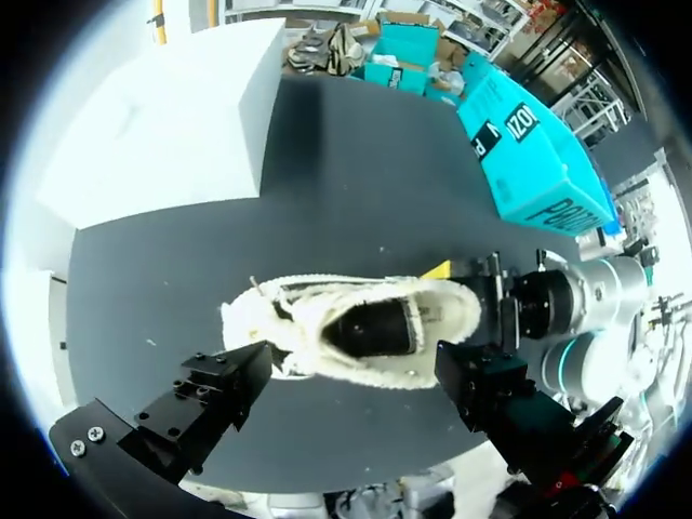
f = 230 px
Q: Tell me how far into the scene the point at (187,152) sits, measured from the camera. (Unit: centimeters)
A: 14.2
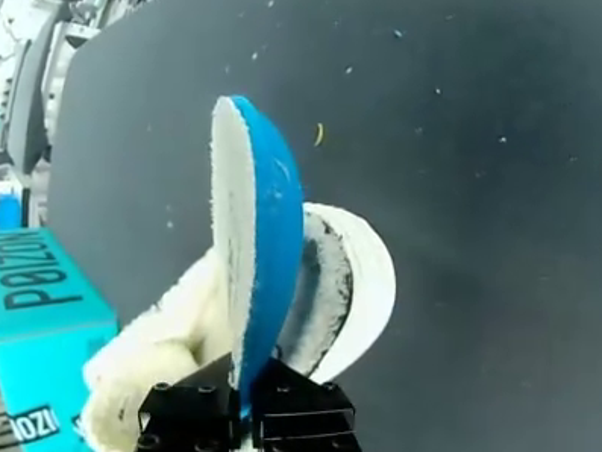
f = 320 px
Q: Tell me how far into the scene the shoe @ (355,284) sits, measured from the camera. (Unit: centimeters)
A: 11.4
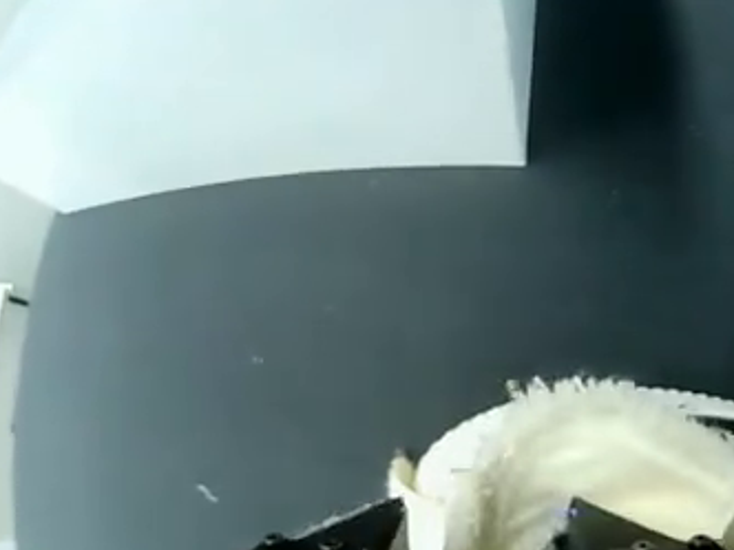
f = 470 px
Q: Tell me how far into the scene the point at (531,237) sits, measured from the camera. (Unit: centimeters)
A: 19.4
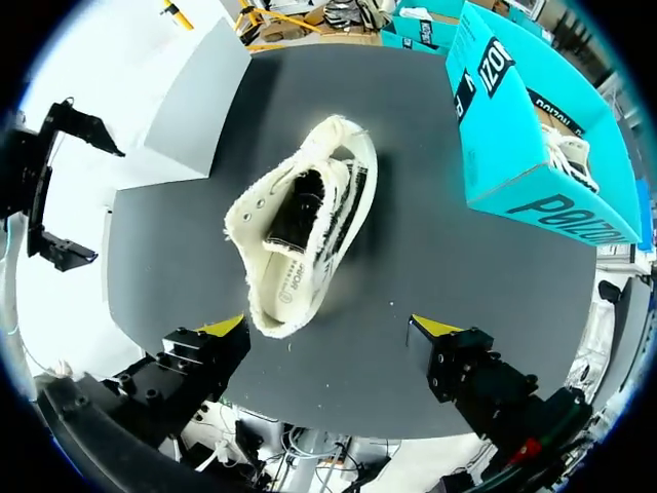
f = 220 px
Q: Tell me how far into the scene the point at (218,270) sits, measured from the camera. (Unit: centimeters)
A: 28.6
